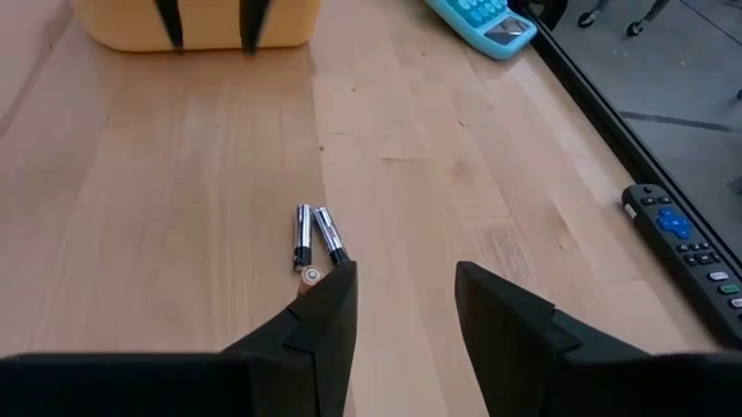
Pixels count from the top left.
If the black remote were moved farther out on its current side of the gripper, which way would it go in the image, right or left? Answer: right
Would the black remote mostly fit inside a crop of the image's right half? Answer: yes
